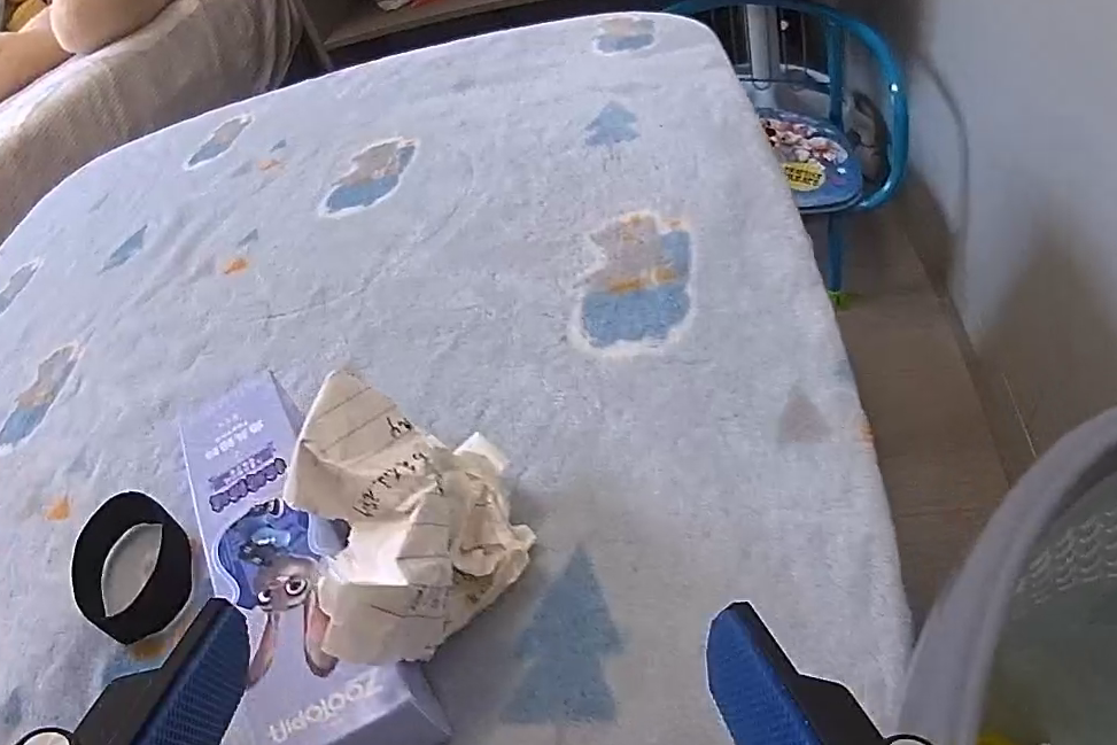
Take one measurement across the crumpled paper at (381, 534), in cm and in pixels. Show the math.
Real size: about 6.7 cm
Opposite edges: (284, 487), (500, 593)
Apparent size = sqrt((500 - 284)^2 + (593 - 487)^2) = 241 px
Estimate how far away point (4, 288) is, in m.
0.507
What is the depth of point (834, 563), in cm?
18.1
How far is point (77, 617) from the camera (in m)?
0.245
